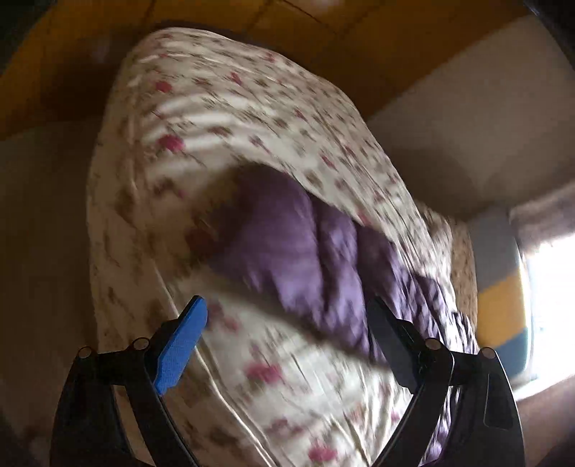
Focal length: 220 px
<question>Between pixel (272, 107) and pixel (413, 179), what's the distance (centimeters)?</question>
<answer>134.4 centimeters</answer>
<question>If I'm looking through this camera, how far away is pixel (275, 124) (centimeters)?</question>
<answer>27.0 centimeters</answer>
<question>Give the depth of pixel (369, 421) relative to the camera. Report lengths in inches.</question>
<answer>6.4 inches</answer>
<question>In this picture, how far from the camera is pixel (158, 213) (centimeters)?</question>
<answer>14.3 centimeters</answer>
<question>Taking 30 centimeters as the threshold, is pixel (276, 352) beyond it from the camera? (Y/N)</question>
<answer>N</answer>
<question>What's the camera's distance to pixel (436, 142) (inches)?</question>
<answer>43.7 inches</answer>
